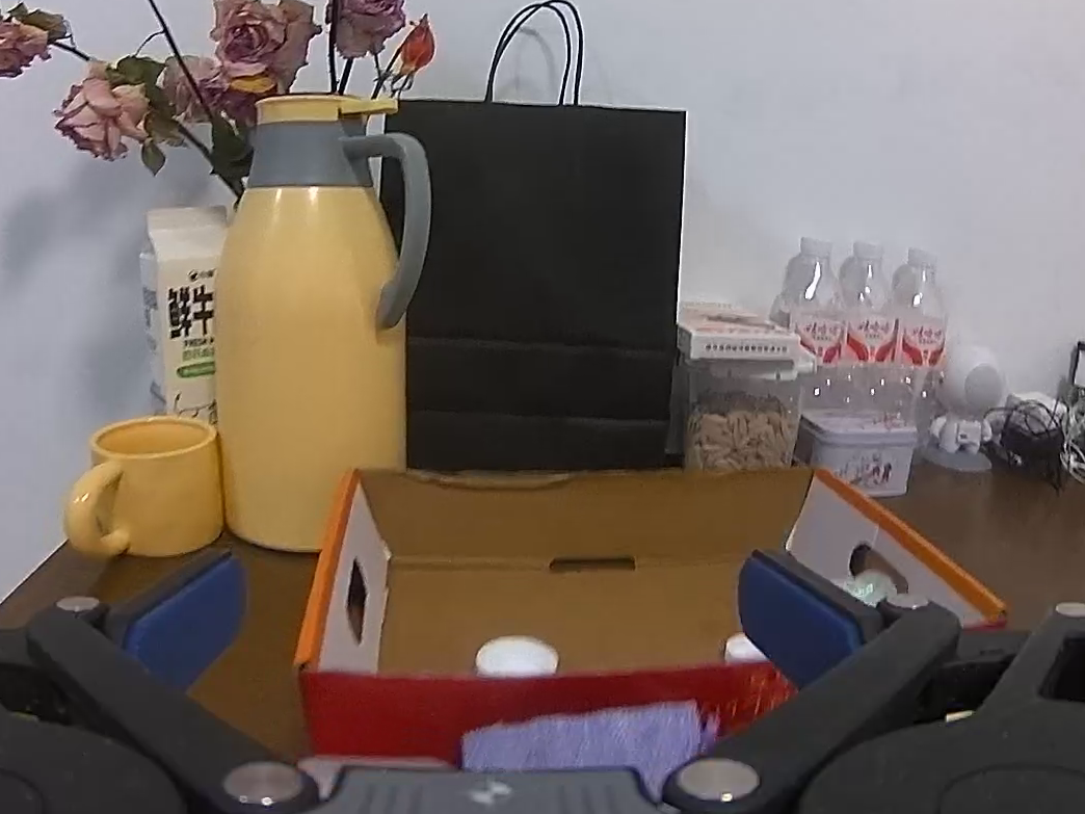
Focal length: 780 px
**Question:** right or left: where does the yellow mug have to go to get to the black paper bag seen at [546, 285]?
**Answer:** Right.

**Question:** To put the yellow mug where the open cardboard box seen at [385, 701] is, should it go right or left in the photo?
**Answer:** Right.

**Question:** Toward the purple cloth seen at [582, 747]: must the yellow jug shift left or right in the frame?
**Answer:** Right.

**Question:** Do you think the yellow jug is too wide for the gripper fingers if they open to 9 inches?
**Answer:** Nope.

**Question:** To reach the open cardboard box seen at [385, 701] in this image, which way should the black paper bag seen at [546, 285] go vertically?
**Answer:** Down.

